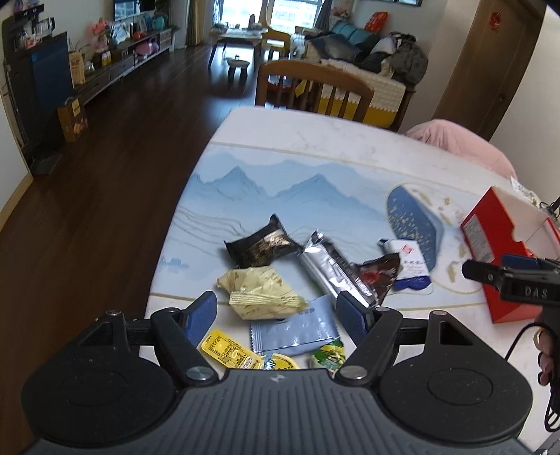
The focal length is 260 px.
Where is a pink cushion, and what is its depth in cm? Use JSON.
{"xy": [461, 147], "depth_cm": 76.0}
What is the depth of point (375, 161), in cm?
49.7
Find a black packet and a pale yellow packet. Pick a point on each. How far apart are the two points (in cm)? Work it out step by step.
Black packet: pixel (260, 245), depth ≈ 28.4 cm
Pale yellow packet: pixel (260, 292), depth ≈ 22.0 cm
Gap across the image ≈ 3.8 cm
Depth gap = 28.4 − 22.0 = 6.4 cm
Straight-line distance = √(gap across the image² + depth gap²) = √(3.8² + 6.4²) = 7.4 cm
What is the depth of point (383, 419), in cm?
4.2
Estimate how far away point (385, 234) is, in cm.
37.0
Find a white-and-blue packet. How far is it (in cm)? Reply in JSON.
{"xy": [407, 267], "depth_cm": 31.3}
